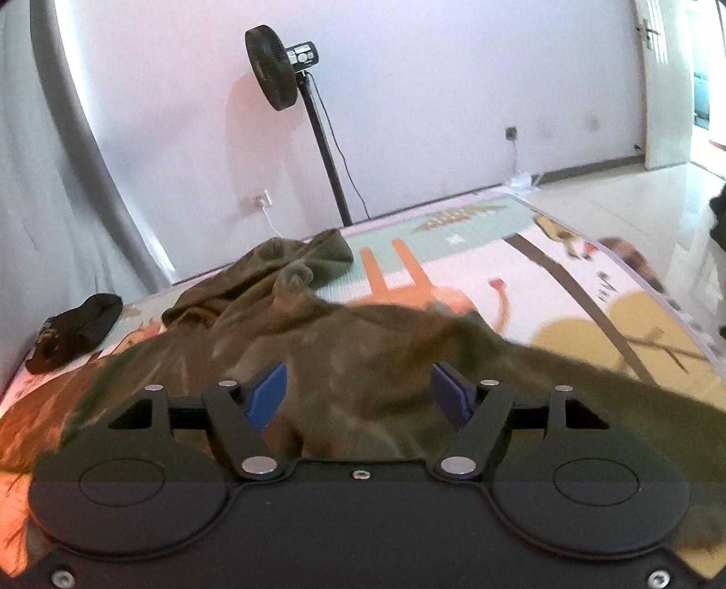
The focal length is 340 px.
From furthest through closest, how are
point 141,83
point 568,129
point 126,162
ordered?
point 568,129
point 126,162
point 141,83

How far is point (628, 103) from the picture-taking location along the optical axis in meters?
1.412

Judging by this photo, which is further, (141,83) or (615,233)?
(615,233)

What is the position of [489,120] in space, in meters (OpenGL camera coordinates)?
(0.595, 0.823, -1.425)

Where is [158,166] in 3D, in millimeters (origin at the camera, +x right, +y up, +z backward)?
(-935, 551, -1234)

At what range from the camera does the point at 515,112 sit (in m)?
1.412

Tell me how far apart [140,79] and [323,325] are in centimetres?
144.4

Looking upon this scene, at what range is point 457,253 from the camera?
508 mm

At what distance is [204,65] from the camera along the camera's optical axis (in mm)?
1043

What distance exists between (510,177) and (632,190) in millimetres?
843

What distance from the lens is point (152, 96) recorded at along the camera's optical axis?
3.454ft

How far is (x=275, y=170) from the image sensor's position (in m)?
1.370

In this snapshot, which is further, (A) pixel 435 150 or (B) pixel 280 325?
(A) pixel 435 150

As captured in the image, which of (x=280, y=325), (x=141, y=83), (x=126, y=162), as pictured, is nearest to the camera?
(x=280, y=325)

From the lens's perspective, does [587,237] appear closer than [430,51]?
Yes

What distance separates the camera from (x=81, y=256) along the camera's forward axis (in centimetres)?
97.2

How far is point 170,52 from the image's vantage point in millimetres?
966

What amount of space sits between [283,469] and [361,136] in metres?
1.495

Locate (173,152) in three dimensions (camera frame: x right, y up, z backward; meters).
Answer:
(-0.850, 0.602, -1.216)

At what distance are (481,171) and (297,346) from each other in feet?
4.938

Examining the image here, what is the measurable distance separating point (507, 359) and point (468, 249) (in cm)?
24.8

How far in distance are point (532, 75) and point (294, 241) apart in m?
1.547

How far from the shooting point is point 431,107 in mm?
1351
